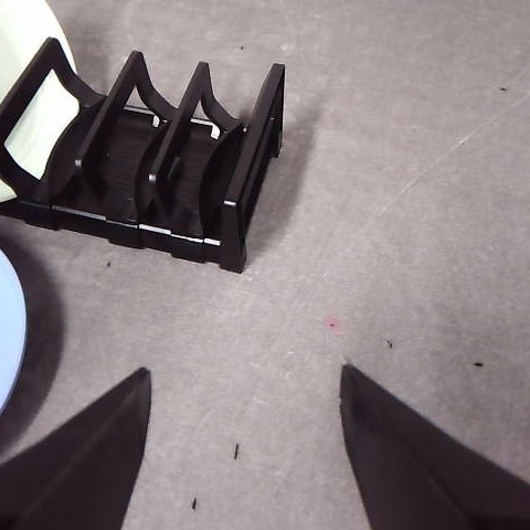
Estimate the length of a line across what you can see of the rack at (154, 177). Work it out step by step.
Actual size ≈ 12.2 cm
Opposite edges: (107, 238), (147, 70)
Size in pixels = √((147 − 107)² + (238 − 70)²) = 173 px
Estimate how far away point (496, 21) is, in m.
0.458
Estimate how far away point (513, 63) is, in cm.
43.0
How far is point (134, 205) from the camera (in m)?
0.339
